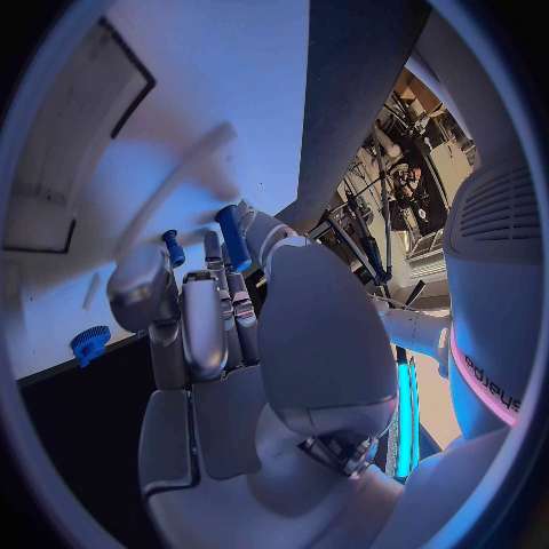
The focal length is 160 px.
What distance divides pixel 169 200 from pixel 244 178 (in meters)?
0.059

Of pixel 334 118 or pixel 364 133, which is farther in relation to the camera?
pixel 364 133

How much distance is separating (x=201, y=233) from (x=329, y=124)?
0.150 m

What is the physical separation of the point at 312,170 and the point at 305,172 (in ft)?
0.048

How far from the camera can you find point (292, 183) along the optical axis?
7.09 inches

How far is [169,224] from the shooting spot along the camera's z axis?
3.75 inches

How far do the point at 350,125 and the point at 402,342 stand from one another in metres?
0.458

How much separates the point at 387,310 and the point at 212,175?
1.687ft

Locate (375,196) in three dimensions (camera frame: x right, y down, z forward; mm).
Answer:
(1823, -1079, 2170)

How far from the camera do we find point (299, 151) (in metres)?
0.130

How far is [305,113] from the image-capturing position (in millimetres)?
91

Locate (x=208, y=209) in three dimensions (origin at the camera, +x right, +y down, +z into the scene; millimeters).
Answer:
(-50, -41, 114)

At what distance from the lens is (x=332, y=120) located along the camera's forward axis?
111mm

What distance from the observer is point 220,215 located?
12.5cm

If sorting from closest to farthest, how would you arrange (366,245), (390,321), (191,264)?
(191,264), (390,321), (366,245)

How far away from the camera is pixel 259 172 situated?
0.121 meters

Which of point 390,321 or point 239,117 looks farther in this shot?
point 390,321

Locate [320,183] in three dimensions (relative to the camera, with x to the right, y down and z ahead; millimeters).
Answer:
(86, -123, 236)

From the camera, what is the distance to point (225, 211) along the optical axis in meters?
0.124

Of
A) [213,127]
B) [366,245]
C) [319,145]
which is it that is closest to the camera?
[213,127]

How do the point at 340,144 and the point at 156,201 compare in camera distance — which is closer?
the point at 156,201

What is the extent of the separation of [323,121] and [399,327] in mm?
461

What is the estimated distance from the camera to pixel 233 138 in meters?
0.078
